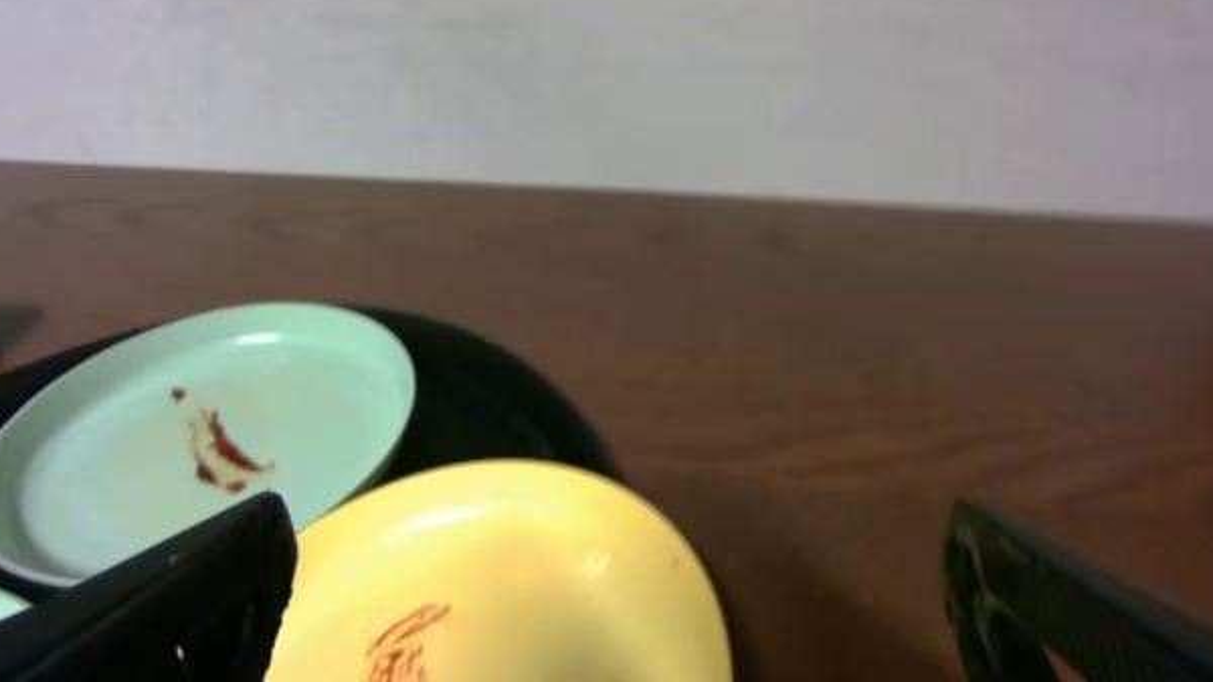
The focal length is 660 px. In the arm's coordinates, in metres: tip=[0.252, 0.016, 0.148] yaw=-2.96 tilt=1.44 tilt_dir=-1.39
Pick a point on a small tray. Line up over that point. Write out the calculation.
Small tray: at (490, 411)
Where the gripper would land: below the image
Offset right in the image ≈ -0.064 m
Offset up in the image ≈ 0.203 m
Image right, in the arm's axes = (cos(yaw), sin(yaw)) = (cos(-2.96), sin(-2.96)) = (-0.984, -0.181)
Image up, in the arm's axes = (-sin(yaw), cos(yaw)) = (0.181, -0.984)
Move = offset right × image right + offset up × image up = -0.064 × (-0.984, -0.181) + 0.203 × (0.181, -0.984) = (0.100, -0.188) m
Target = tip + move = (0.252, 0.016) + (0.100, -0.188) = (0.352, -0.172) m
Distance to move = √(0.100² + (-0.188)²) = 0.213 m
Lined up to begin with (within 0.02 m)? 0.213 ≥ 0.02, so no
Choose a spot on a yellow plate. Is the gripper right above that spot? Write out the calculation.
Yellow plate: at (500, 571)
Where the gripper would land: below the image
Offset right in the image ≈ -0.043 m
Offset up in the image ≈ 0.097 m
Image right, in the arm's axes = (cos(yaw), sin(yaw)) = (cos(-2.96), sin(-2.96)) = (-0.984, -0.181)
Image up, in the arm's axes = (-sin(yaw), cos(yaw)) = (0.181, -0.984)
Move = offset right × image right + offset up × image up = -0.043 × (-0.984, -0.181) + 0.097 × (0.181, -0.984) = (0.060, -0.088) m
Target = tip + move = (0.252, 0.016) + (0.060, -0.088) = (0.312, -0.072) m
Distance to move = √(0.060² + (-0.088)²) = 0.107 m
Lined up (within 0.02 m)? 0.107 ≥ 0.02, so no
